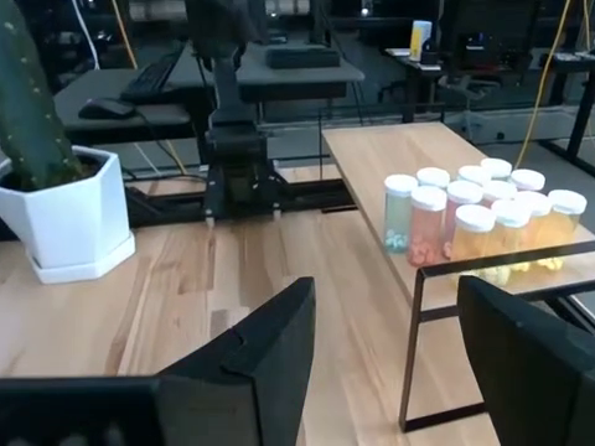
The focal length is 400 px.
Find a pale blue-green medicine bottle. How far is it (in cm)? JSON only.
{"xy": [401, 183], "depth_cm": 31.7}
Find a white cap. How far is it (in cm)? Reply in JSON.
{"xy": [475, 216], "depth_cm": 27.3}
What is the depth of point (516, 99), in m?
3.583
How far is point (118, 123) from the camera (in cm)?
88.3
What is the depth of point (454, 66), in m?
2.174
